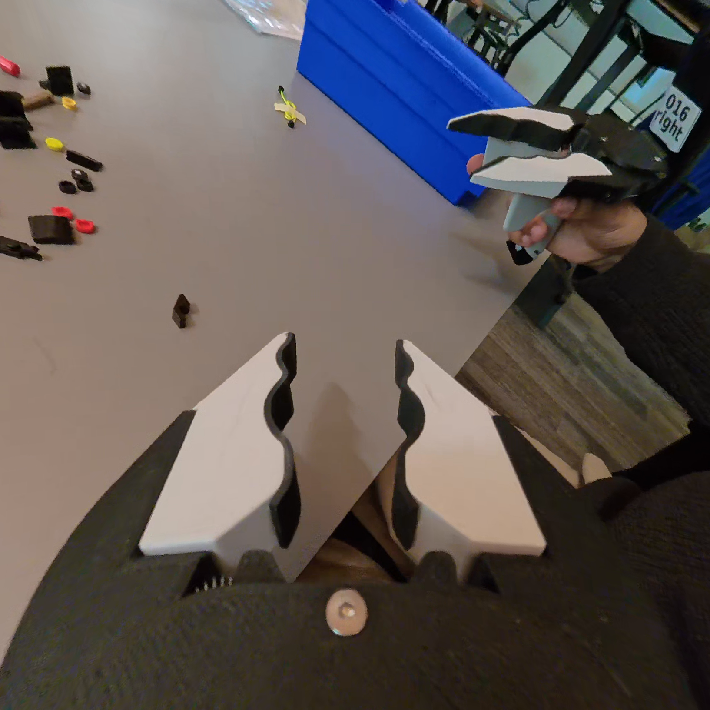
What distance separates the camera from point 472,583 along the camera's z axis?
0.211 feet

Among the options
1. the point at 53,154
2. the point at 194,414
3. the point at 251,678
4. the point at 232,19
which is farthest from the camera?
the point at 232,19

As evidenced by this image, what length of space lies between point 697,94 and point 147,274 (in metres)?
0.373

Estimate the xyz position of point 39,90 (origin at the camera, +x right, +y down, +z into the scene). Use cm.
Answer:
(-20.9, -17.4, 24.0)

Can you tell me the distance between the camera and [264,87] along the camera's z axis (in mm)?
397

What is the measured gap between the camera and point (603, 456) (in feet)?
5.168

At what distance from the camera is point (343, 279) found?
0.278m

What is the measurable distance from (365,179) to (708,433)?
1.456 ft

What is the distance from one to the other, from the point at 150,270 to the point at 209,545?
7.34 inches

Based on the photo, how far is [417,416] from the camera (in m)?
0.098

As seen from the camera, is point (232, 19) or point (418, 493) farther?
point (232, 19)

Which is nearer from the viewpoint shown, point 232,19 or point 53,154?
point 53,154

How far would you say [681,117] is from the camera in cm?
26.2

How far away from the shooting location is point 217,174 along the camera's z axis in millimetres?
278

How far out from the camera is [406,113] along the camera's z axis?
0.427 metres

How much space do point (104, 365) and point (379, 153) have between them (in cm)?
40.5

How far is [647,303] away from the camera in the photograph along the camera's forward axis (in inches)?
14.07

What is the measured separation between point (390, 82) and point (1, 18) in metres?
0.339

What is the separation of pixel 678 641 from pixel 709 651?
0.012 metres

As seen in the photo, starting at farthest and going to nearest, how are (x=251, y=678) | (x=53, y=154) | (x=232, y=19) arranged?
(x=232, y=19), (x=53, y=154), (x=251, y=678)

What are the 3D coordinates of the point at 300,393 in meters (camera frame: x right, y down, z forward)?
(-0.032, 0.023, 0.201)

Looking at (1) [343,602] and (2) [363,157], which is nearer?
(1) [343,602]

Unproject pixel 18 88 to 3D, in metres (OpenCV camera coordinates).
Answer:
(-0.215, -0.169, 0.232)
